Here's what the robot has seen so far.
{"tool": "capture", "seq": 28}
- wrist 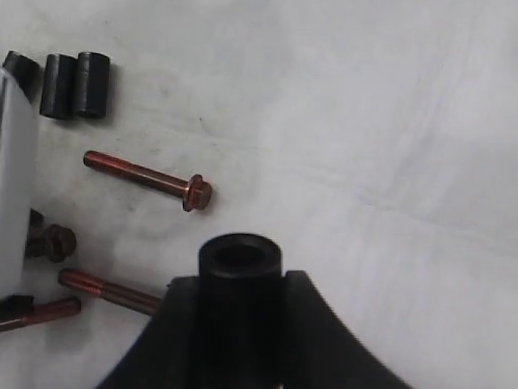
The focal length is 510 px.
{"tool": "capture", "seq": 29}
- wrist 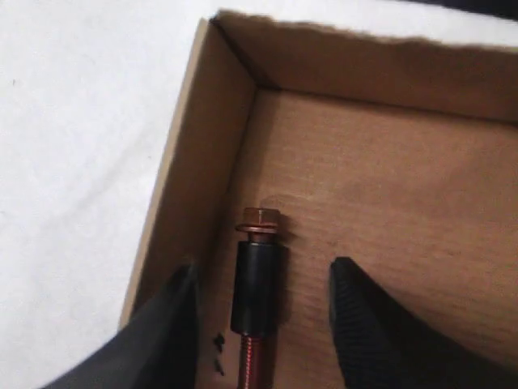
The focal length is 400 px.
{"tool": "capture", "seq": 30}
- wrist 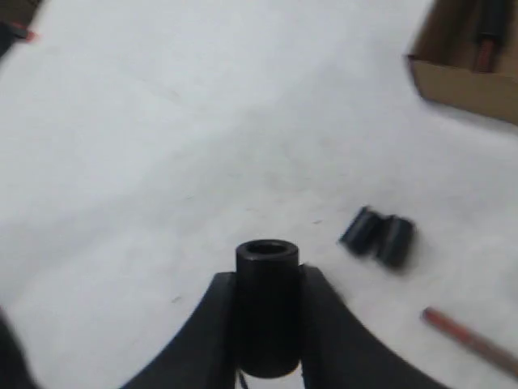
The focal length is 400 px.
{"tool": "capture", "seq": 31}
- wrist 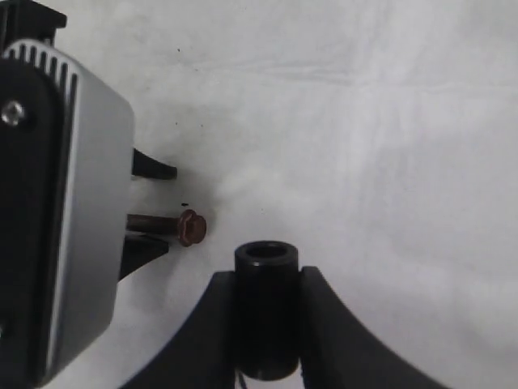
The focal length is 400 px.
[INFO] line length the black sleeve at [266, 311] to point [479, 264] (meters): 0.142
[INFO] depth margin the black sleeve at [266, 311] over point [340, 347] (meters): 0.026
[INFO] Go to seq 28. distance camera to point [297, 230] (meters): 0.272
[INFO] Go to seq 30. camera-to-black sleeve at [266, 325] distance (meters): 0.100
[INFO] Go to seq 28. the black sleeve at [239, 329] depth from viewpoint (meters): 0.105
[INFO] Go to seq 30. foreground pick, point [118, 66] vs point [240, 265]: point [240, 265]
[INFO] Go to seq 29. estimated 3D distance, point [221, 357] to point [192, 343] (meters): 0.070
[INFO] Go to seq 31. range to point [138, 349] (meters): 0.243
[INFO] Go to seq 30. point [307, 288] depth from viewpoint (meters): 0.099
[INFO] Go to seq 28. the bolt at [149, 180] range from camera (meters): 0.268
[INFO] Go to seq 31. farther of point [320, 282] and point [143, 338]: point [143, 338]
